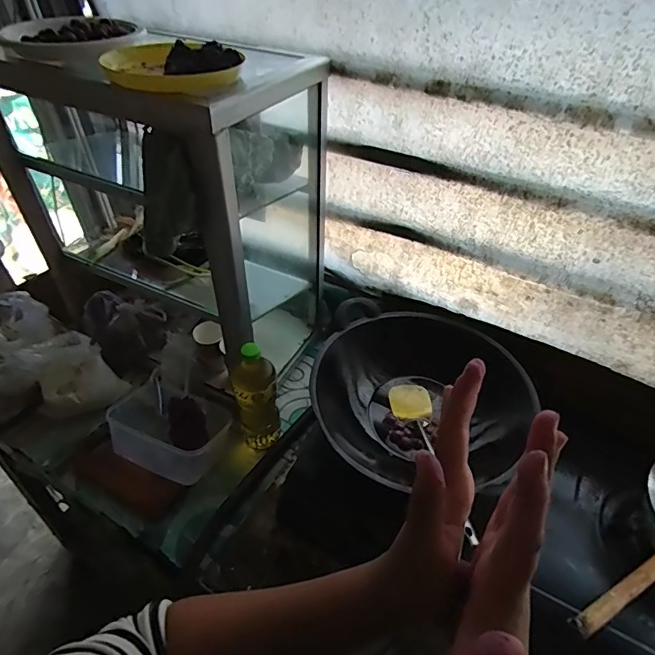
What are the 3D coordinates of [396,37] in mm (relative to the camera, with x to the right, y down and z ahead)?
(99, -414, 651)

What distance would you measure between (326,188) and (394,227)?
151 millimetres

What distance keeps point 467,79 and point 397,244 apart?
1.026 ft

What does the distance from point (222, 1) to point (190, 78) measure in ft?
1.05

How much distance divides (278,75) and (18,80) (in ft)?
1.46

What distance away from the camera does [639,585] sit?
1.641 feet

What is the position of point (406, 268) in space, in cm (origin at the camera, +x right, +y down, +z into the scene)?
(15.7, -11.7, 90.5)

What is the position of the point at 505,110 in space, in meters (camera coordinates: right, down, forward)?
(0.249, -0.304, 0.637)

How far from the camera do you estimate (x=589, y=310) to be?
74.4cm

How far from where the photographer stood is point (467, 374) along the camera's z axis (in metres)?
0.28

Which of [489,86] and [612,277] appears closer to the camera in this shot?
[489,86]

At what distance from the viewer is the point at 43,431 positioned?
0.86 meters

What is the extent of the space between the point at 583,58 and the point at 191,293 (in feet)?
2.68

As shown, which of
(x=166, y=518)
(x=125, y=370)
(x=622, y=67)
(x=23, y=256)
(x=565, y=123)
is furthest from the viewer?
(x=23, y=256)

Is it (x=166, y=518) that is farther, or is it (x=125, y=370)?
(x=125, y=370)

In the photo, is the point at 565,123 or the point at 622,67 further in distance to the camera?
the point at 565,123

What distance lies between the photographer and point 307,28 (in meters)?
0.71

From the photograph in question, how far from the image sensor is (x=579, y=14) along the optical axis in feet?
1.76

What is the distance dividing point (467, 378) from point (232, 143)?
47.3 centimetres

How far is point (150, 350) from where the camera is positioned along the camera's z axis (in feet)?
3.33

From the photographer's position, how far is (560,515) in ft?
2.32

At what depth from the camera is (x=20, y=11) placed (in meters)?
0.81

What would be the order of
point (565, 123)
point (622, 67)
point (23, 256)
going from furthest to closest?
point (23, 256) > point (565, 123) > point (622, 67)
